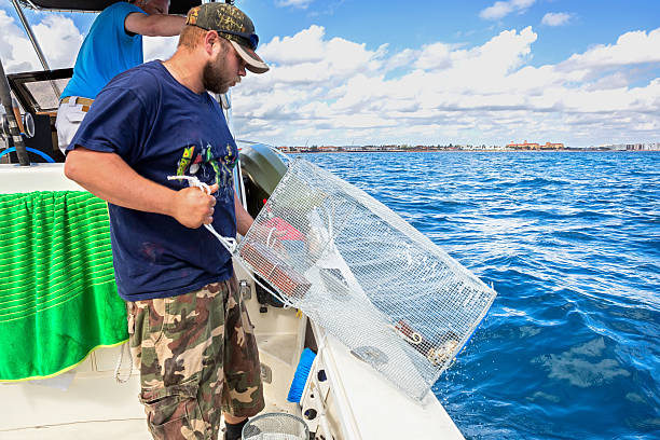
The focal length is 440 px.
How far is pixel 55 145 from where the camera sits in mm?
3129

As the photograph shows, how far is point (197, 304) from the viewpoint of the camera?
153 cm

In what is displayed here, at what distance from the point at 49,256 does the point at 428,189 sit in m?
15.8

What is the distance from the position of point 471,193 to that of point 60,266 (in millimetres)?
14883

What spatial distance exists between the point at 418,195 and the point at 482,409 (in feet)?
39.1

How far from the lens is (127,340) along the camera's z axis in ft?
6.97

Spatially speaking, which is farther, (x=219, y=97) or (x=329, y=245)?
(x=219, y=97)

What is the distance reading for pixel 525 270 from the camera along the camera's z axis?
6414 mm

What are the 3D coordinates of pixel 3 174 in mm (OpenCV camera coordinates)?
(-1444, -203, 1938)

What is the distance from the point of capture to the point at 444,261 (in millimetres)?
1656

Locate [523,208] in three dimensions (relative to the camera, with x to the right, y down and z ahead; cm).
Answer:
(525, -31, 1187)

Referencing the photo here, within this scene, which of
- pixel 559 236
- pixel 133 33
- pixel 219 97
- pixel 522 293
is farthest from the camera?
pixel 559 236

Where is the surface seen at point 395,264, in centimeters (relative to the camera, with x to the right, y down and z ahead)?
(26, 18, 178)

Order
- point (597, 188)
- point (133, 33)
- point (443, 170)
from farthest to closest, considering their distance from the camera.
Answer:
point (443, 170), point (597, 188), point (133, 33)

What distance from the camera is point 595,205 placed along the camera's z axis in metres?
13.0

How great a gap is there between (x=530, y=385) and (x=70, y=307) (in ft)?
11.4

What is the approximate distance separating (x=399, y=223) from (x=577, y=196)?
15.5 metres

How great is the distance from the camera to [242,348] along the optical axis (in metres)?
1.83

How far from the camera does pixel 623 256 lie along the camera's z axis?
7.38 meters

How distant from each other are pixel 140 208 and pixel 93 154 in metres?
0.19

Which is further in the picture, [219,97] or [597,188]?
[597,188]

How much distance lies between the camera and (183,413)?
1.56 m

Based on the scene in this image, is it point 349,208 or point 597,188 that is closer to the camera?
point 349,208
